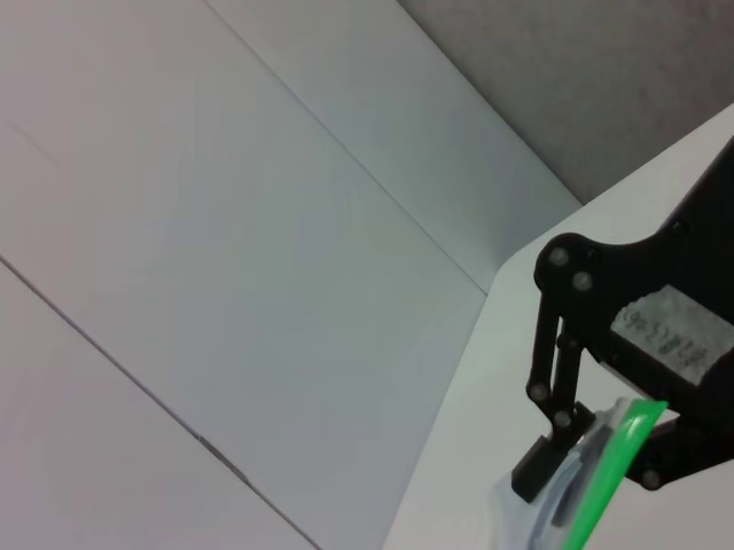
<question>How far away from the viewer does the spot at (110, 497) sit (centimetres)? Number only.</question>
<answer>47.6</answer>
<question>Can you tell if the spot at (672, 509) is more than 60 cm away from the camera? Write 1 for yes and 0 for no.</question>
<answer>0</answer>
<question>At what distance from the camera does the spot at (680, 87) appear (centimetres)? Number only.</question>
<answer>93.6</answer>
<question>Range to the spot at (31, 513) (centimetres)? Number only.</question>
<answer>44.2</answer>
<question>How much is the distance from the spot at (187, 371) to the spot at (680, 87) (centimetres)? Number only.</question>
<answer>75.4</answer>
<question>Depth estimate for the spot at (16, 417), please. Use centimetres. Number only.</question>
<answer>46.1</answer>
